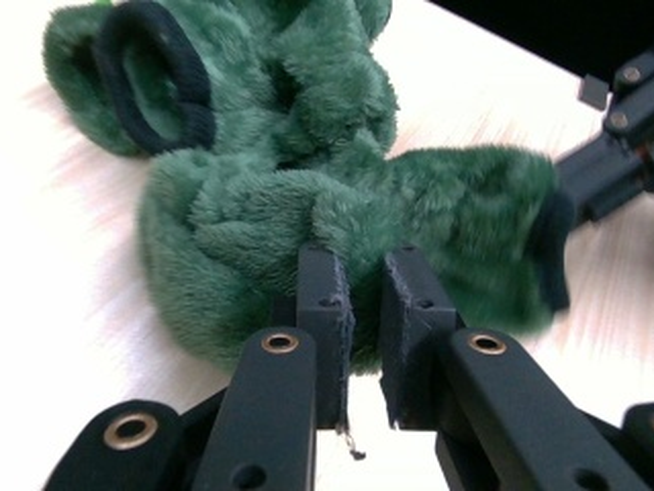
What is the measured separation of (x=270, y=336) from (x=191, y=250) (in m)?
0.063

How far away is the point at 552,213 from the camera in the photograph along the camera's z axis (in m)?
0.129

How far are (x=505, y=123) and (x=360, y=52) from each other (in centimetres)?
17.4

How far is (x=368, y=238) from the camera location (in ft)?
0.330

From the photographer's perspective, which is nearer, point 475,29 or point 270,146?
point 270,146

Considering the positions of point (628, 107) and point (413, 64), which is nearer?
point (628, 107)

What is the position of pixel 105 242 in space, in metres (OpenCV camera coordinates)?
(-0.088, -0.001, 0.174)

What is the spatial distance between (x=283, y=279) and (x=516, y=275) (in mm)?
73

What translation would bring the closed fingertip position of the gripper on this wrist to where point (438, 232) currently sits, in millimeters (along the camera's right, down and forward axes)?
(25, -11, 16)

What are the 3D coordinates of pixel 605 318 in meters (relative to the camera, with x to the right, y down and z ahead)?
(0.136, 0.035, 0.217)

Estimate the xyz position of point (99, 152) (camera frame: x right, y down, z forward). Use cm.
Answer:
(-10.5, -4.3, 20.1)

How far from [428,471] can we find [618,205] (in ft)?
0.394

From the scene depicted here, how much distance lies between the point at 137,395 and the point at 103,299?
1.54 inches

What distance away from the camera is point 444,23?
0.372 m

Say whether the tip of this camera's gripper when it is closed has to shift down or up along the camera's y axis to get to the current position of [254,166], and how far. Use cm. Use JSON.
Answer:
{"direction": "up", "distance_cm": 3.3}

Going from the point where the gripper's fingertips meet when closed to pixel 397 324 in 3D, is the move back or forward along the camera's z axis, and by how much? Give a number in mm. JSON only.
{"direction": "back", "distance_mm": 31}

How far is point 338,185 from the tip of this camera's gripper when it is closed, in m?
0.023

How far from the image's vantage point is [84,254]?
0.169 metres

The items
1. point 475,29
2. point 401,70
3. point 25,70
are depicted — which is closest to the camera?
point 25,70

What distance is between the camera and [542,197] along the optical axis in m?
0.126

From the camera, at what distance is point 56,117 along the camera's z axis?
20.7 centimetres

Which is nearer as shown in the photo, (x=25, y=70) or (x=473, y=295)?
(x=473, y=295)

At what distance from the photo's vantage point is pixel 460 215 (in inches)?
5.07

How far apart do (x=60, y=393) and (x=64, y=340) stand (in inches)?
0.72

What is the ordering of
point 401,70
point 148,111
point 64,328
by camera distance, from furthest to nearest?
point 401,70, point 148,111, point 64,328

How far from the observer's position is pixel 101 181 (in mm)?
191

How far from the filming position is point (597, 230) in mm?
257
